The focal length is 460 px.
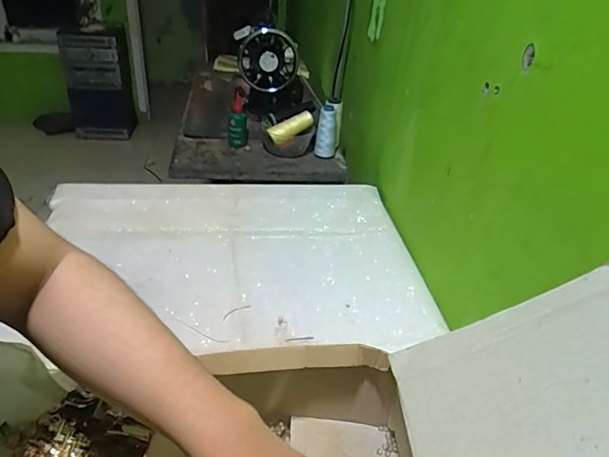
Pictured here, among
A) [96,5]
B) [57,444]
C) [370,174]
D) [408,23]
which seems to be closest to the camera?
[57,444]

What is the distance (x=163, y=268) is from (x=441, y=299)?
414mm

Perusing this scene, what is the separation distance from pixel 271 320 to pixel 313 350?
20.3 cm

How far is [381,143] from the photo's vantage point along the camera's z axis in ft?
3.207

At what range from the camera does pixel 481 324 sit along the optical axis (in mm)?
376

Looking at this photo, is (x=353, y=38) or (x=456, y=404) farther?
(x=353, y=38)

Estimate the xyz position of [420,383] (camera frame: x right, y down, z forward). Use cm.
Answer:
(9.2, 12.5, 36.4)

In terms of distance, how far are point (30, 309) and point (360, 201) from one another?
2.085ft

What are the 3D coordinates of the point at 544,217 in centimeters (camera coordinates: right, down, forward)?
(27.3, -1.2, 53.4)

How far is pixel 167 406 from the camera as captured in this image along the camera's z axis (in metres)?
0.277

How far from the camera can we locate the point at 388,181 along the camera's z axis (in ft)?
3.313

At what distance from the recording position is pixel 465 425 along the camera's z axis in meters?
0.324

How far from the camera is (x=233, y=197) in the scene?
840 mm

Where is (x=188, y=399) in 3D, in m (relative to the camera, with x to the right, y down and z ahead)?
(-0.072, 0.106, 0.276)

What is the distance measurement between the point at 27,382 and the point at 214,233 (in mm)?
388

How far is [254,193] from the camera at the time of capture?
859mm

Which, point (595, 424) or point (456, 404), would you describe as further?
point (456, 404)

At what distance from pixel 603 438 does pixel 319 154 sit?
0.834m

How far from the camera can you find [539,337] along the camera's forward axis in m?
0.339

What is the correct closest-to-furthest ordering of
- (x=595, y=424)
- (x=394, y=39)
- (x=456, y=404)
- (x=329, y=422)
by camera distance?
(x=595, y=424), (x=456, y=404), (x=329, y=422), (x=394, y=39)

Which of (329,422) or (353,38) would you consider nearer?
(329,422)

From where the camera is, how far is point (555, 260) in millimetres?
559

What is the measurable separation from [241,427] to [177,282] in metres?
0.406
